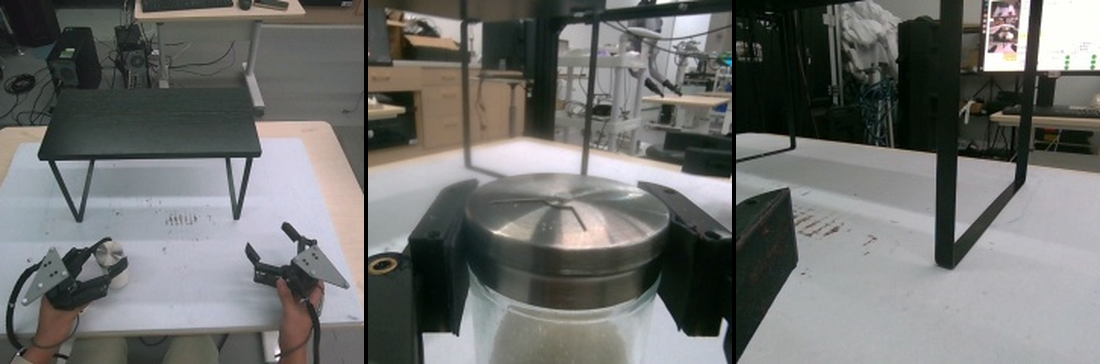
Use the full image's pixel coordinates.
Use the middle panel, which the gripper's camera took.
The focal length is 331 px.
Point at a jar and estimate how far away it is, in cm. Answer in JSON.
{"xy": [565, 302], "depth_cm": 6.8}
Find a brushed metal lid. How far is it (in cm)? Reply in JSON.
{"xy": [565, 220], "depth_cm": 7.5}
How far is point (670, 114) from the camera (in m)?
5.022
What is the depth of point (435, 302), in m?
0.073
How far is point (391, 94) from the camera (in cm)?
261.1
